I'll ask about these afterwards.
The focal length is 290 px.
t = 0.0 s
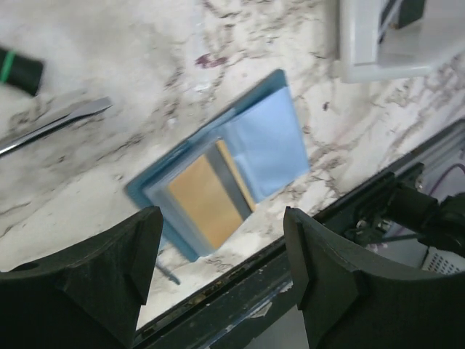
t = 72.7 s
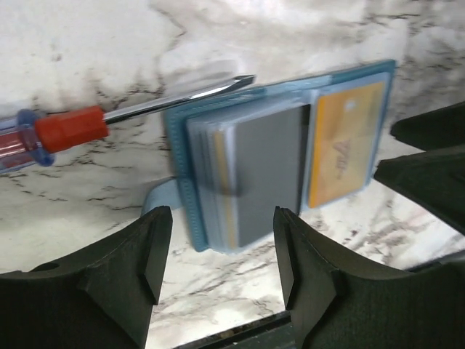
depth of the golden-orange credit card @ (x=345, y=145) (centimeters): 19.6
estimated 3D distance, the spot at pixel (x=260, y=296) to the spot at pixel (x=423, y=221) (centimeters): 22.1
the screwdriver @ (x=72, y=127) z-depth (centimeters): 11.4
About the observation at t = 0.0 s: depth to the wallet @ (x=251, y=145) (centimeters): 24.0
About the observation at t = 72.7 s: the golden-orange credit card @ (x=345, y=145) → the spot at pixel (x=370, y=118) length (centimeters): 2.5
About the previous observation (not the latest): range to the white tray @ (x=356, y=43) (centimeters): 23.9
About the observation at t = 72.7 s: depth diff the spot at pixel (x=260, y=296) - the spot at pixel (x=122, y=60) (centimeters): 14.2
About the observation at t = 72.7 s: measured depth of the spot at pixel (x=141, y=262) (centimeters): 10.2
